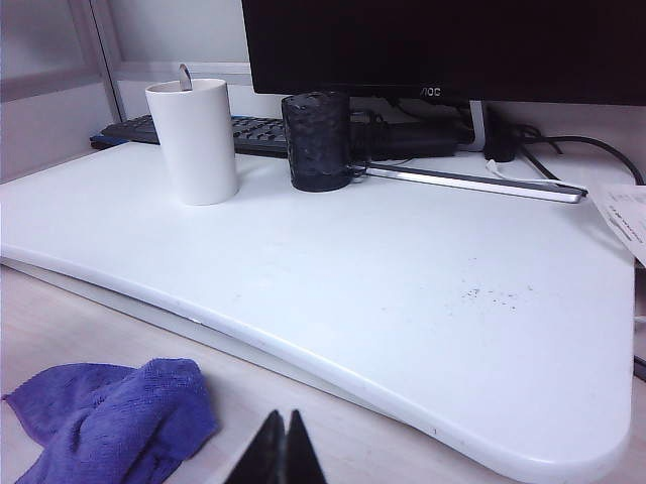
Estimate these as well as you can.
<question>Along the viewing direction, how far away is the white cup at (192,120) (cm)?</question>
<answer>about 46.4 centimetres</answer>
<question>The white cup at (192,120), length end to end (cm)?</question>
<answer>about 12.1 centimetres</answer>
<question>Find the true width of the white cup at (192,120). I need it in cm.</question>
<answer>about 7.3 centimetres</answer>
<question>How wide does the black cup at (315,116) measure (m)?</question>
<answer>about 0.070 metres</answer>
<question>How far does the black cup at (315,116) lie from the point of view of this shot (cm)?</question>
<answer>about 48.0 centimetres</answer>
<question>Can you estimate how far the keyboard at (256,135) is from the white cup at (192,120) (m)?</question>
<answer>about 0.195 metres</answer>
